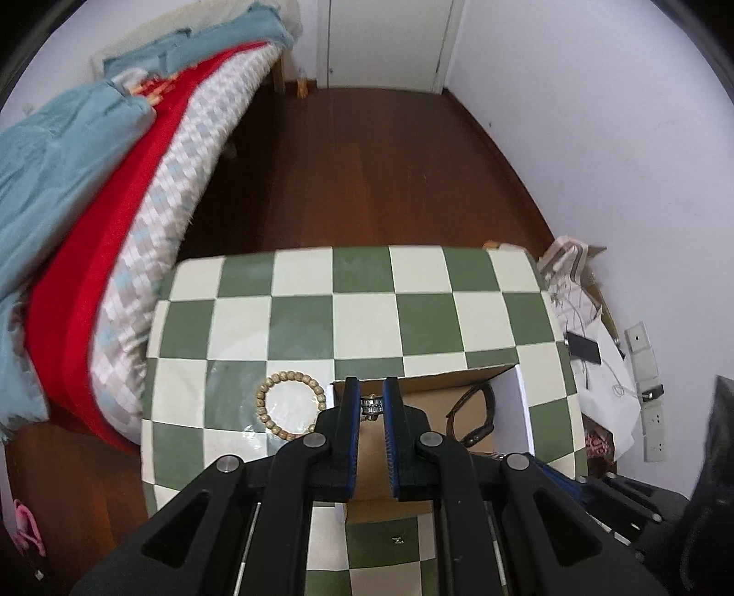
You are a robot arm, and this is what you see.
What's the 3D distance the green-and-cream checkered table at 358,284 to the open cardboard box at 459,381, in centimeters?
16.5 centimetres.
From where the camera stands, is the dark watch at 473,413 or the phone at 583,346 closer?
The dark watch.
Estimate the distance from the camera to the green-and-cream checkered table at 358,284. Answer in centimeters.
34.3 centimetres.
From the camera, how far is pixel 276,115, in centimeters?
130.8 centimetres.
When you look at this picture and think about how far things are from the camera, which would you say is nearer, the open cardboard box at 459,381 or pixel 143,281?
The open cardboard box at 459,381.
